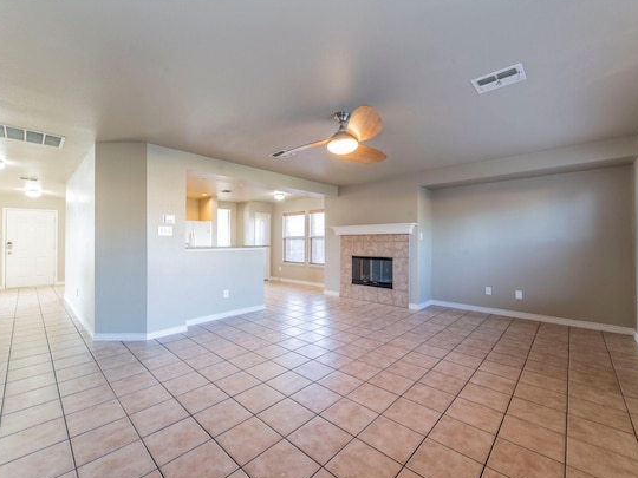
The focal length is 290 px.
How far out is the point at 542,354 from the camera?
10.8 feet

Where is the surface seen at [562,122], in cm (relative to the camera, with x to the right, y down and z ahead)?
(256, -123, 319)

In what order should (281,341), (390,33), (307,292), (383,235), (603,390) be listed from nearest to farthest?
(390,33) < (603,390) < (281,341) < (383,235) < (307,292)

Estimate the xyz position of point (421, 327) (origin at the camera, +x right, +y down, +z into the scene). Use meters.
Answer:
(1.47, 1.29, 4.27)

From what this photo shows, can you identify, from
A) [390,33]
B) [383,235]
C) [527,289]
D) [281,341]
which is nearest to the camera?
[390,33]

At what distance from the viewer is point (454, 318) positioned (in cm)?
477

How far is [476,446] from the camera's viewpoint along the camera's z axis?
180 centimetres

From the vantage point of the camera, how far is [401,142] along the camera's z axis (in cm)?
374

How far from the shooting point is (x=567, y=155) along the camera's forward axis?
13.0 feet

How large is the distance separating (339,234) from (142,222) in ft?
13.1

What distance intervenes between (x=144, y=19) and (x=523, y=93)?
113 inches

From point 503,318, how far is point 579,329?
897mm

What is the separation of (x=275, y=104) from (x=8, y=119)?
2.69 m

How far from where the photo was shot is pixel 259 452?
1.70 metres

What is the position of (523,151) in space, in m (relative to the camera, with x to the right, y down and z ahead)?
(2.83, -1.21, 4.17)

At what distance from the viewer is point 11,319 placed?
446cm

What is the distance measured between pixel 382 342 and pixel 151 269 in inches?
120

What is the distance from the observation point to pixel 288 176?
18.2 ft

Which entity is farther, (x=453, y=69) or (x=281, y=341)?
(x=281, y=341)

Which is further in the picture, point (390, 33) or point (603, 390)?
point (603, 390)

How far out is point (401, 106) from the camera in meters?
2.75

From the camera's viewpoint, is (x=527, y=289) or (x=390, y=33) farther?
(x=527, y=289)

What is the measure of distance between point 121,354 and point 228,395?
1.66 meters
